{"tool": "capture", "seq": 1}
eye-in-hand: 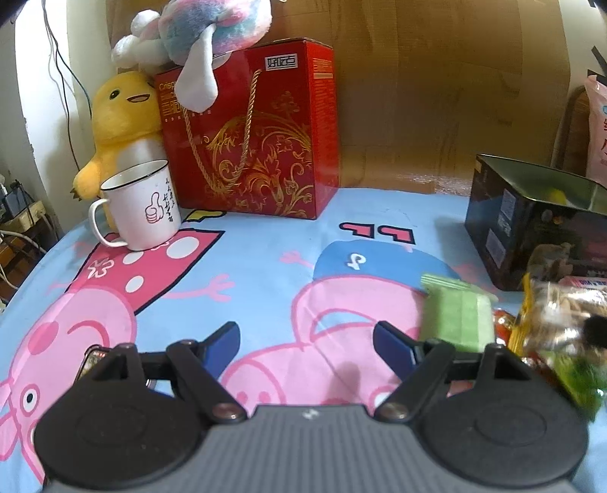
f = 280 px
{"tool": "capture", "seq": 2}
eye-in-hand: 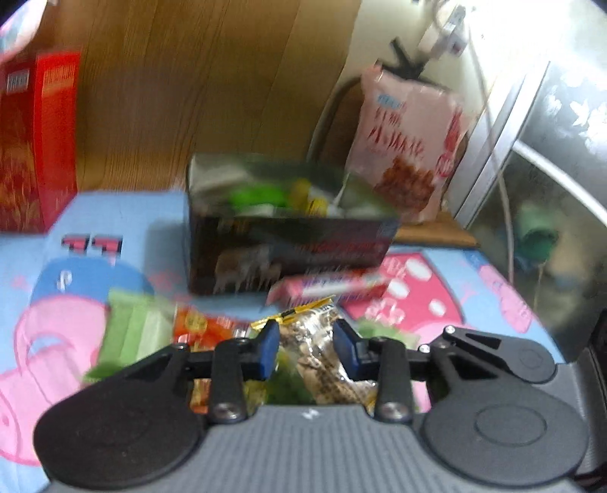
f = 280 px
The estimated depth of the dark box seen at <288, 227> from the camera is 21.9 centimeters.
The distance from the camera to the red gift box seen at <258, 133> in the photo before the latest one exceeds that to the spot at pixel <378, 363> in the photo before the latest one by 11.0 centimeters.
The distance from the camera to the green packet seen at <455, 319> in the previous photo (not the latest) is 15.8 centimeters.
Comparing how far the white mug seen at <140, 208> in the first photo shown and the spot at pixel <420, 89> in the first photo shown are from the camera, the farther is the spot at pixel <420, 89> in the first photo shown.
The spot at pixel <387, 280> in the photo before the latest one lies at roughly 22.4 centimeters from the camera.
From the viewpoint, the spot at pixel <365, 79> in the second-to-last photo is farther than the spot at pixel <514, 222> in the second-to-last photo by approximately 14.3 centimeters.
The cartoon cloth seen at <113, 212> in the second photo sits 27.7 centimeters from the camera.
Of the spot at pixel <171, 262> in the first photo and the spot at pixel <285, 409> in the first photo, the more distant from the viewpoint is the spot at pixel <171, 262> in the first photo.
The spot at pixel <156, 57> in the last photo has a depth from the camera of 24.3 centimeters.
